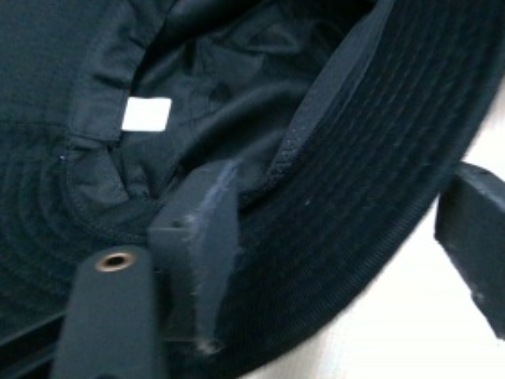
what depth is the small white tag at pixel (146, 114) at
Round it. Approximately 25 cm.
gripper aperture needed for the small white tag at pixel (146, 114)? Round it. Approximately 3 cm.
